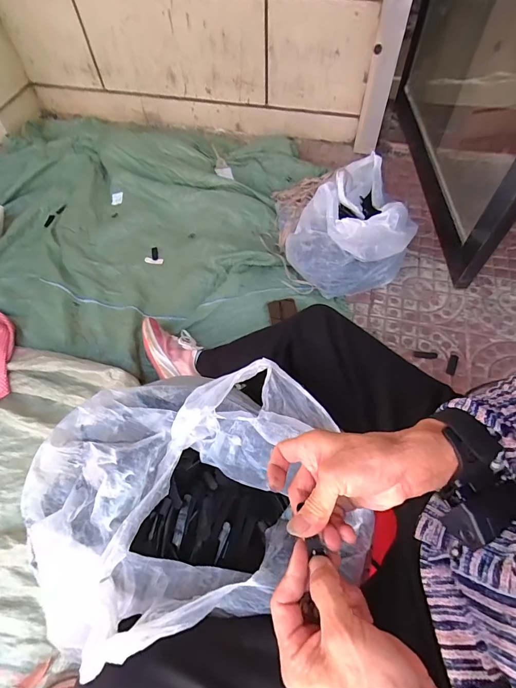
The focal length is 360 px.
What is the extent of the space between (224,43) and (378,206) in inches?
28.72

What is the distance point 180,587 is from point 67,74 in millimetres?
1752

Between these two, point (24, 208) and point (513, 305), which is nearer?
point (513, 305)

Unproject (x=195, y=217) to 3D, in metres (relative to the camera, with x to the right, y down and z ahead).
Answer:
(-0.205, -0.413, 1.163)

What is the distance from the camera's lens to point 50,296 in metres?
1.030

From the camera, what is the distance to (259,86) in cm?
125.2

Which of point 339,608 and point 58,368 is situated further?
point 58,368

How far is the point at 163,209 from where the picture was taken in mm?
1184

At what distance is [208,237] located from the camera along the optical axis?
3.596ft

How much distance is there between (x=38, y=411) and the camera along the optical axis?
86.1 cm

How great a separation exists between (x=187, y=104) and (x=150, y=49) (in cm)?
19.4

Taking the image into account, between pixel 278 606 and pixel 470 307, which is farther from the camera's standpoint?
pixel 470 307

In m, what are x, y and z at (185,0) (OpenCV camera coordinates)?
(-0.216, -1.025, 1.061)

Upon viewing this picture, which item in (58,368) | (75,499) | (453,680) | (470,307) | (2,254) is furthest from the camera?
(2,254)

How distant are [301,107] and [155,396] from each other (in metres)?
1.310

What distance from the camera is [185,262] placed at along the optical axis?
3.532ft

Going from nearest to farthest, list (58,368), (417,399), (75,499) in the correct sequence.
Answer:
1. (75,499)
2. (417,399)
3. (58,368)

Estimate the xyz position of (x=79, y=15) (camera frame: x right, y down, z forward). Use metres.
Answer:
(-0.594, -1.092, 1.182)

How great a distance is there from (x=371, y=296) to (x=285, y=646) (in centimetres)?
89.9

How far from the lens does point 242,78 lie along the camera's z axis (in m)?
1.233

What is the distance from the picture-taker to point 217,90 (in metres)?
1.296

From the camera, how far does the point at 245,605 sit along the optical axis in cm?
33.9

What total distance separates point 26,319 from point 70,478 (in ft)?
2.423
